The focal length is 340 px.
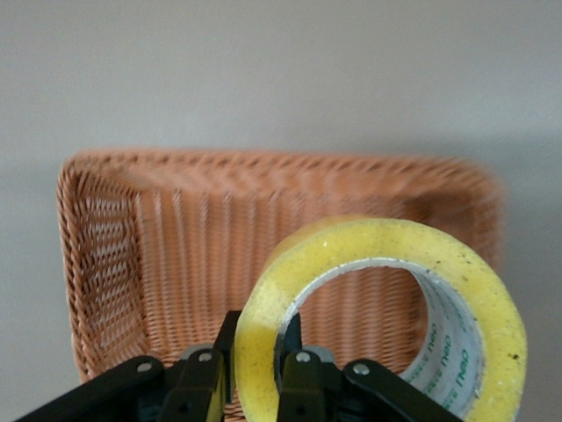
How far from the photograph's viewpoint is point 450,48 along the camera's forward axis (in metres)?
0.28

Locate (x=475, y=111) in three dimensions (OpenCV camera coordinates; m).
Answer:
(0.164, -0.088, 0.288)

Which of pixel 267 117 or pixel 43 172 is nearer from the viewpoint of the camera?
pixel 267 117

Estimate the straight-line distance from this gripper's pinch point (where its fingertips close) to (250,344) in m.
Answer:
0.04

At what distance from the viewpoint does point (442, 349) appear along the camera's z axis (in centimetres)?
15.9

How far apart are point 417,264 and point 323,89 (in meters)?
0.22

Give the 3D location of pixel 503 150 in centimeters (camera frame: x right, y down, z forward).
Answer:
(19.0, -5.5, 29.2)

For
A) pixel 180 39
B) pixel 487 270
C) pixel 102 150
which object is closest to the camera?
pixel 487 270

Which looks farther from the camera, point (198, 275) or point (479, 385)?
point (198, 275)

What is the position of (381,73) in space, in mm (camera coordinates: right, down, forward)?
(84, -121, 291)

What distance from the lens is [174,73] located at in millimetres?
309

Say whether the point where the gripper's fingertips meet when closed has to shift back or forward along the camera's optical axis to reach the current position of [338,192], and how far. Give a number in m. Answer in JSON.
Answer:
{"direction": "forward", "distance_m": 0.136}

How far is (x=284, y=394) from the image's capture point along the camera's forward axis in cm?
9.3

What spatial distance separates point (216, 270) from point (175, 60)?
0.20m

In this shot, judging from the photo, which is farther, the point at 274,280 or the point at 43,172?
the point at 43,172

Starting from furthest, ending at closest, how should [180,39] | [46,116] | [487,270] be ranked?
1. [46,116]
2. [180,39]
3. [487,270]

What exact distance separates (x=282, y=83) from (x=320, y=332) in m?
0.24

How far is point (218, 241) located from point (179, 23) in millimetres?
200

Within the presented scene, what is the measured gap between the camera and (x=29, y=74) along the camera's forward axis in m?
0.32

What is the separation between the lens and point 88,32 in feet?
1.02

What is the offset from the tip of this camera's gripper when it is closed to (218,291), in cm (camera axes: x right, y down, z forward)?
(-5.5, 1.4, 17.5)

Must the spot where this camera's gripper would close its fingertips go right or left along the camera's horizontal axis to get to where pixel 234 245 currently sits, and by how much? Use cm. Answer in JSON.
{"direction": "left", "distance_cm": 3.7}

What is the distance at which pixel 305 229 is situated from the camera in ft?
0.57

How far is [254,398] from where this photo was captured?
0.13 m

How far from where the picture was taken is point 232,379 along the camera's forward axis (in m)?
0.14

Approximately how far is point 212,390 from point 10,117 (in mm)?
374

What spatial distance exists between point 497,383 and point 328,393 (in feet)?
0.22
